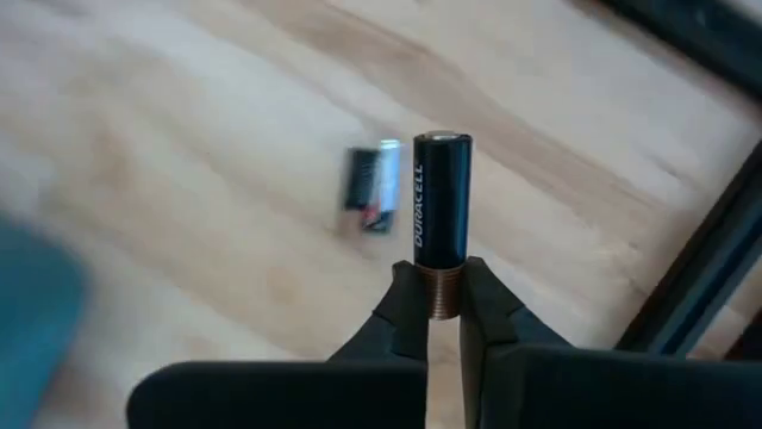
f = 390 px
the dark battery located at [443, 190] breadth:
1.3 centimetres
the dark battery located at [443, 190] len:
4.1 centimetres
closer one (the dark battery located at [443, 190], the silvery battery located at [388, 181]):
the dark battery
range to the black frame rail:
19.4 centimetres
